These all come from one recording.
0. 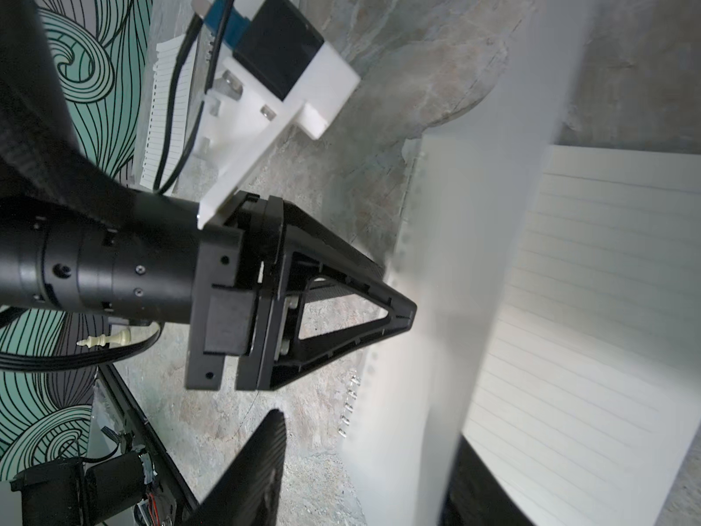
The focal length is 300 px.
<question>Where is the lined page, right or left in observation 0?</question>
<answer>right</answer>
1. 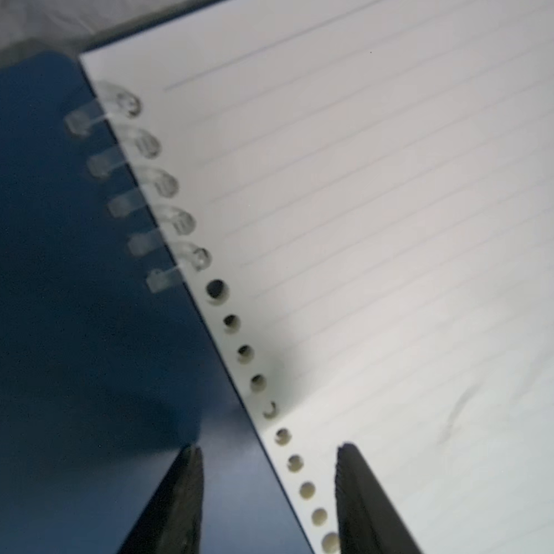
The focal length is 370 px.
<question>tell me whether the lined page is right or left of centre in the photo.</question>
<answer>right</answer>
